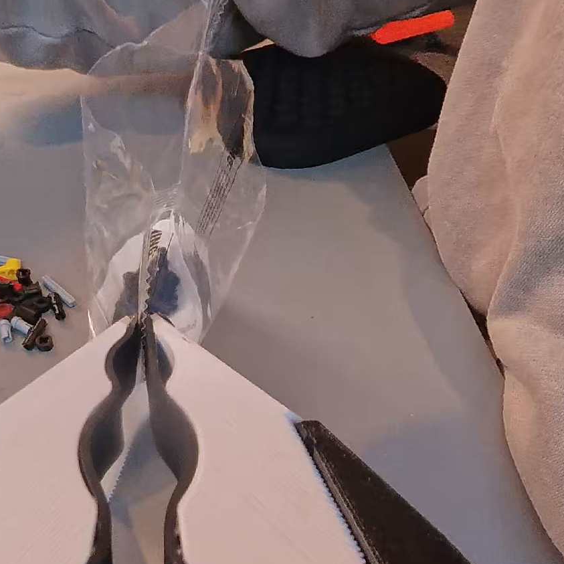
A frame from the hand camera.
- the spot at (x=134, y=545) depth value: 6.6 in
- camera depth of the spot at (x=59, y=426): 3.4 in
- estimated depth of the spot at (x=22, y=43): 12.2 in
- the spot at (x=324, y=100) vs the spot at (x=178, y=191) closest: the spot at (x=178, y=191)
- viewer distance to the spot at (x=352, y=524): 3.1 in
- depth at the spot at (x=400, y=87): 16.6 in
